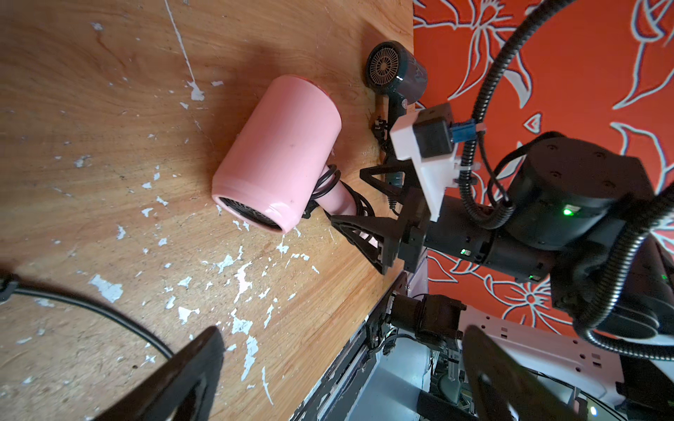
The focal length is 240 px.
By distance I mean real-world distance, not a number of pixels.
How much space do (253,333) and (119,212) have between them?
137mm

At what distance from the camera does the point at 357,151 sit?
0.328 m

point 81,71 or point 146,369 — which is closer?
point 81,71

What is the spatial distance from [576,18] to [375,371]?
648 millimetres

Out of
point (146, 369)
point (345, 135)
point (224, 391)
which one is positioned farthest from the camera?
point (345, 135)

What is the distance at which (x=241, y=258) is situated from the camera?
180mm

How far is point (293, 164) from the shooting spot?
6.07 inches

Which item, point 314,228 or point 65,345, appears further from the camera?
point 314,228

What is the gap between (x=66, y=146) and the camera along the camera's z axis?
105mm

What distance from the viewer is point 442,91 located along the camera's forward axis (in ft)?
1.591

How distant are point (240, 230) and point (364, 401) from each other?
0.403 meters

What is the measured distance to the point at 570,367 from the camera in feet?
0.870

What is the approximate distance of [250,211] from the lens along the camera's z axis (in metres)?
0.162

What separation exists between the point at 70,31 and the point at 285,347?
0.259 metres

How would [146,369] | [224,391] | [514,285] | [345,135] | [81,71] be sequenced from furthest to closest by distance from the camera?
[514,285] → [345,135] → [224,391] → [146,369] → [81,71]

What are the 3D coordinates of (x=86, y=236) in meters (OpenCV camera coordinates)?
(-0.123, 0.015, 0.113)

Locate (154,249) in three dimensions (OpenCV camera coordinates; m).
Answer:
(-0.108, 0.025, 0.136)

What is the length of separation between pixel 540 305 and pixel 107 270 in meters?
0.680

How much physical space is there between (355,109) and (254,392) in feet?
1.023

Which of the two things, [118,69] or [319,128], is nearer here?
[118,69]

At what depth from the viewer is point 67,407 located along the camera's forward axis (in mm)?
116

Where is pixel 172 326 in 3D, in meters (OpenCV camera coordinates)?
(-0.108, 0.074, 0.151)

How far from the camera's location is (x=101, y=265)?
0.120 metres
